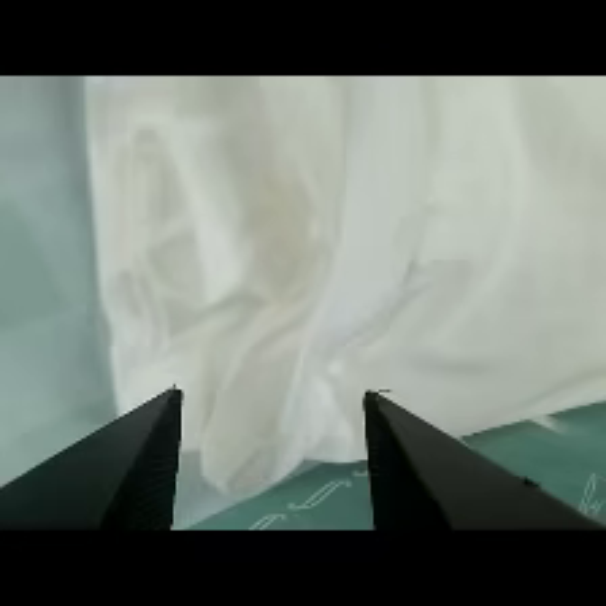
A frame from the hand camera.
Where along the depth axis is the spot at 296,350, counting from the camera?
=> Approximately 10.1 in
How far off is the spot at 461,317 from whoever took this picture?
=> Approximately 11.3 in
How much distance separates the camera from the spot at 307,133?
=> Approximately 8.6 in
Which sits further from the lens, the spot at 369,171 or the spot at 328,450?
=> The spot at 328,450
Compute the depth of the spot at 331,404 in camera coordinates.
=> Approximately 10.9 in
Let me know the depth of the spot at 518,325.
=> Approximately 11.9 in
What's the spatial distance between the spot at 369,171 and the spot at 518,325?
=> Approximately 4.7 in
